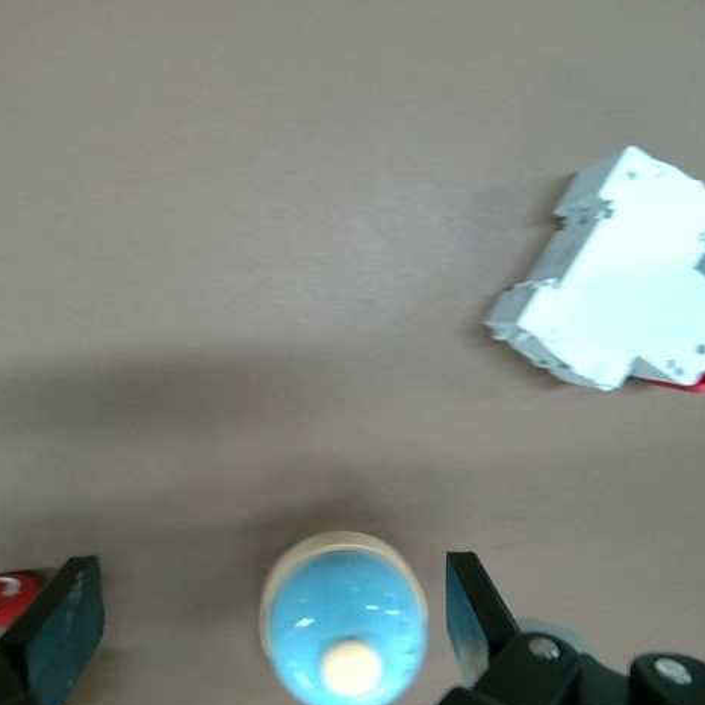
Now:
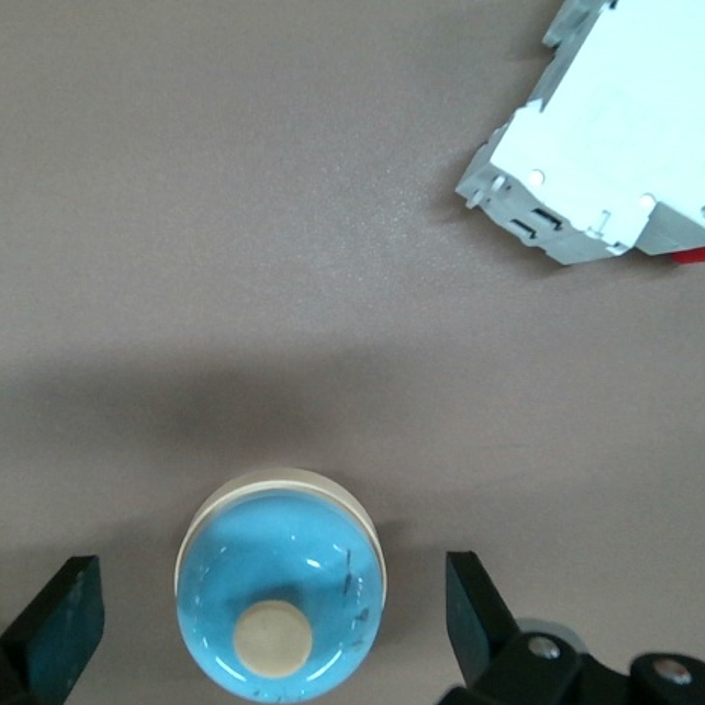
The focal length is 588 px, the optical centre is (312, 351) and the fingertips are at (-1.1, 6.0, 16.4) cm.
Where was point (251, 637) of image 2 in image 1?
[333, 666]
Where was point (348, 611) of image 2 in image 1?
[401, 647]
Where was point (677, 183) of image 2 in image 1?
[650, 342]
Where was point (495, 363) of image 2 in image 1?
[508, 454]
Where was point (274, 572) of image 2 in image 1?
[347, 616]
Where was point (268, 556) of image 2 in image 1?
[342, 604]
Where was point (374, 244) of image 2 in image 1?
[418, 361]
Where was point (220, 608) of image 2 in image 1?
[305, 643]
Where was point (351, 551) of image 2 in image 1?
[401, 599]
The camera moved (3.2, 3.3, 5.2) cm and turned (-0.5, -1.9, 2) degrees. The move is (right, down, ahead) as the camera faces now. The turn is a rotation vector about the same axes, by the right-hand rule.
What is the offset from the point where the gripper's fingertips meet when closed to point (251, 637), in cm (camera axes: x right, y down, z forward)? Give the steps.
Match in image 1: (333, 666)
Lens distortion: small
Corrected for the turn = (333, 666) rotated by (0.5, 1.9, -2) degrees = (363, 659)
Parallax in x = 363 - 251 = 112 px
Pixels from centre = 363 - 312 = 51 px
Depth = (focal length * move right - pixels from centre * move ahead) / parallax = (588 * 3.2 - 51 * 5.2) / 112 = (1881.6 - 265.2) / 112 = 1616.4 / 112 = 14.4 cm
Right of the camera = (x - centre x) * depth / focal length = (251 - 312) * 14.4 / 588 = -1.5 cm
Down from the camera = (y - centre y) * depth / focal length = (637 - 351) * 14.4 / 588 = 7.0 cm
Offset = (right, down, depth) - fingertips = (-1.5, 7.0, 14.4) - (-1.1, 6.0, 16.4) = (-0.4, 1.0, -2.0) cm
Between the fingers? yes
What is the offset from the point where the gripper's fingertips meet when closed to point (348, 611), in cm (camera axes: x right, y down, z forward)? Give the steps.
Match in image 1: (401, 647)
Lens distortion: small
Corrected for the turn = (401, 647) rotated by (0.5, 1.9, -2) degrees = (431, 639)
Parallax in x = 431 - 348 = 83 px
Pixels from centre = 431 - 312 = 119 px
Depth = (focal length * move right - pixels from centre * move ahead) / parallax = (588 * 3.2 - 119 * 5.2) / 83 = (1881.6 - 618.8) / 83 = 1262.8 / 83 = 15.2 cm
Right of the camera = (x - centre x) * depth / focal length = (348 - 312) * 15.2 / 588 = 0.9 cm
Down from the camera = (y - centre y) * depth / focal length = (611 - 351) * 15.2 / 588 = 6.7 cm
Offset = (right, down, depth) - fingertips = (0.9, 6.7, 15.2) - (-1.1, 6.0, 16.4) = (2.0, 0.7, -1.2) cm
Between the fingers? maybe
